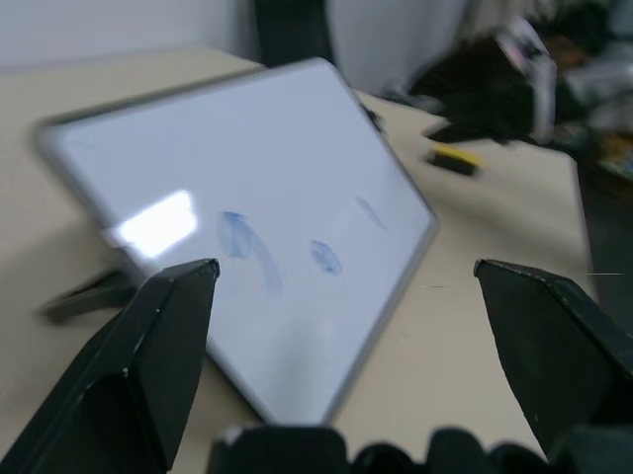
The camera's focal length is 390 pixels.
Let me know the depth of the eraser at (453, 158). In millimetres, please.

~520 mm

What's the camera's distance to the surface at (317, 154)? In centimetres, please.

~28.8 cm

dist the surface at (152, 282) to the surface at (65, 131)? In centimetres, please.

~12.6 cm

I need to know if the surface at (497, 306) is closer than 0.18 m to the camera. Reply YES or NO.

YES

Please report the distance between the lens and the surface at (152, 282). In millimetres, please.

~75 mm

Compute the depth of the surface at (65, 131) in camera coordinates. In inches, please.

~6.4 in

